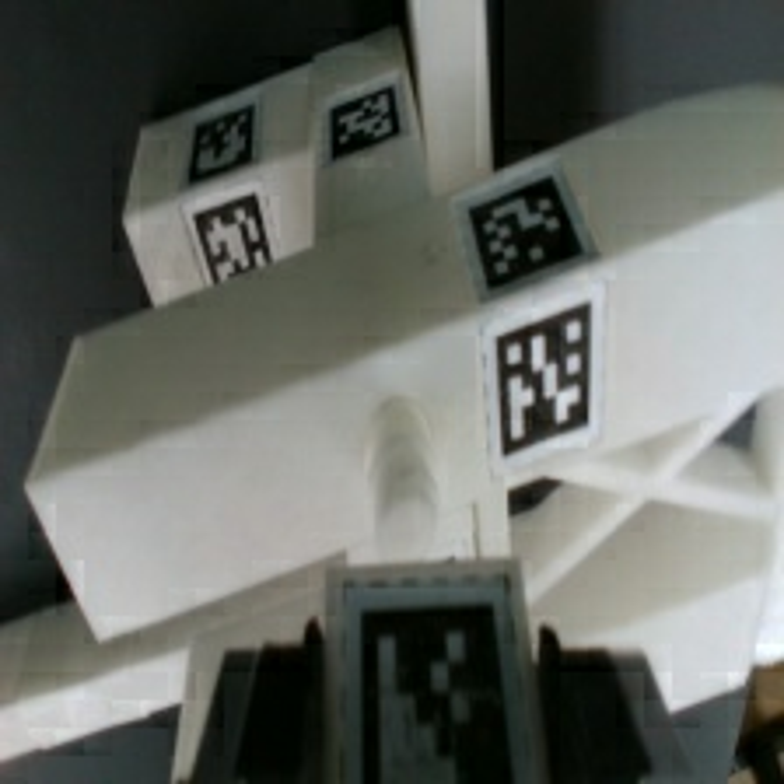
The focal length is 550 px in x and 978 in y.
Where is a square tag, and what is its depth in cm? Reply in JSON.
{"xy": [526, 225], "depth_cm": 12.2}
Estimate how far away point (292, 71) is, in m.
0.19
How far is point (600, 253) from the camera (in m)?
0.11
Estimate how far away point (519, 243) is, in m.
0.12
